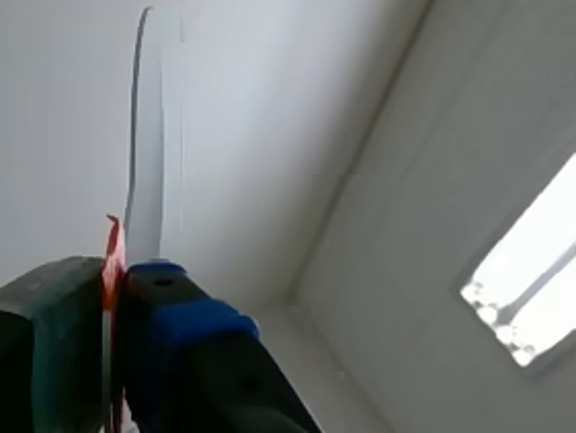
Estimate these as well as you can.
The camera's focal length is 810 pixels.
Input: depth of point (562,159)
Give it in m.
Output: 1.70 m
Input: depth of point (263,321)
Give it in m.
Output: 2.70 m
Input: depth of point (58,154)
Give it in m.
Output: 1.45 m
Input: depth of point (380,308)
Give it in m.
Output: 2.37 m
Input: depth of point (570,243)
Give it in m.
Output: 1.76 m
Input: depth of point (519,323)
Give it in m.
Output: 1.96 m
